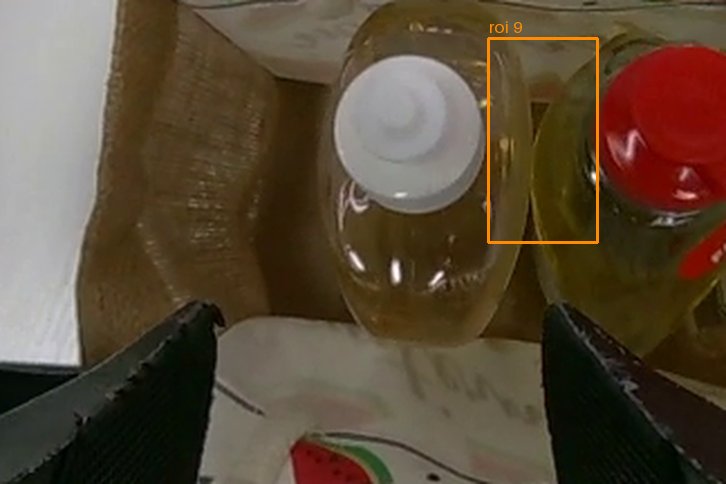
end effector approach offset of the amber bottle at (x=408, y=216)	4.2 cm.
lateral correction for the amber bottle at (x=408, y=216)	Right 0.7 cm.
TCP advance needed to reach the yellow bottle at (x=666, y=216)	2.6 cm.
